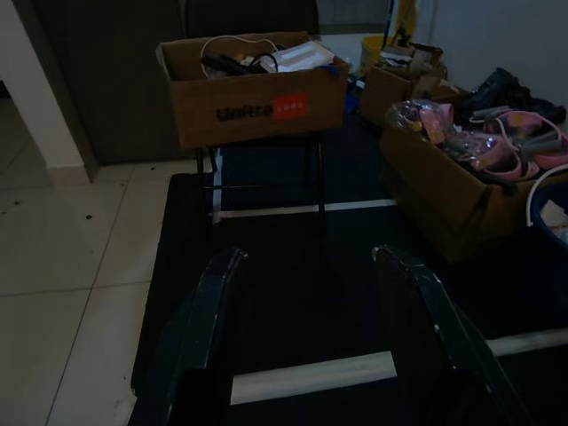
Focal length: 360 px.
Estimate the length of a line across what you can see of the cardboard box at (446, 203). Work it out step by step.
True size ≈ 50.7 cm
Opposite edges: (381, 178), (517, 231)
Size in the image = √((517 − 381)² + (231 − 178)²) = 146 px
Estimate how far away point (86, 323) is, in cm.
97.8
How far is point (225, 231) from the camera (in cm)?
123.2
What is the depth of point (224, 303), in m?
0.078
